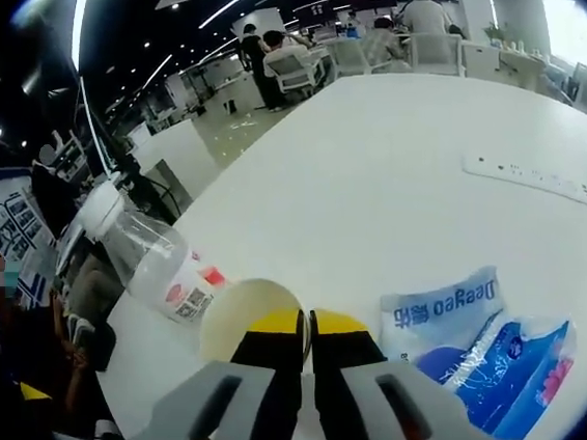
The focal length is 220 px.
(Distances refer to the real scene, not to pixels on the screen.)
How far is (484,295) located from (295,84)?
9.414 feet

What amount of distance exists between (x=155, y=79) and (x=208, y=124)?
81.28 inches

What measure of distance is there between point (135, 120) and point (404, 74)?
556.1cm

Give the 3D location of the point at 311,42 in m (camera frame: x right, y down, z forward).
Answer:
(0.187, -2.208, 2.054)

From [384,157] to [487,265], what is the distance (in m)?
0.214

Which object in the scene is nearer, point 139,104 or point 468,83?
point 468,83

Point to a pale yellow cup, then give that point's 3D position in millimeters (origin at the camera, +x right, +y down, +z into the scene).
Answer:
(239, 317), at (-35, 61, 126)

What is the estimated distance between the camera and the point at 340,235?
0.235 m

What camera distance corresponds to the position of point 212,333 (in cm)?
11.6

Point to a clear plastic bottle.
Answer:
(149, 263)

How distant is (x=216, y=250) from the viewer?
0.958 feet

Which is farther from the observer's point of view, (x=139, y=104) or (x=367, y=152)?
(x=139, y=104)

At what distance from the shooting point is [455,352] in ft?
0.335

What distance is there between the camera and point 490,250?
14.8 centimetres

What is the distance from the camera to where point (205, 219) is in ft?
1.163

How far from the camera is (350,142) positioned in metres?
0.358

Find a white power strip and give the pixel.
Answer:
(531,179)

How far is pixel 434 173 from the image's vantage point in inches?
9.50

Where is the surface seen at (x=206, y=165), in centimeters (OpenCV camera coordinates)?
(-77.1, -47.7, 179.4)

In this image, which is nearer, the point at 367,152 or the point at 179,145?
the point at 367,152
